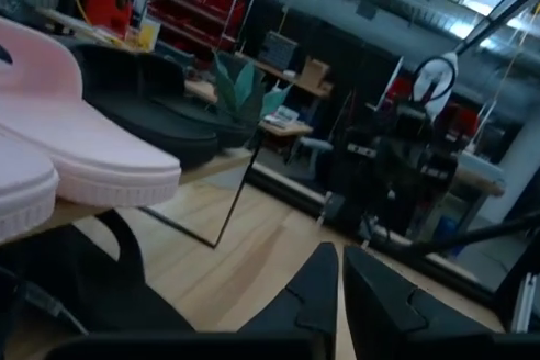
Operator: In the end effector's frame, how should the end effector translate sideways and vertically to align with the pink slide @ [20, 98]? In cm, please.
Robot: left 20.4 / up 4.0
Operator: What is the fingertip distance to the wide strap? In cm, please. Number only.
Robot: 28.1
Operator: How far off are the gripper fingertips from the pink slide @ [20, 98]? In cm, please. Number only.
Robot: 25.6
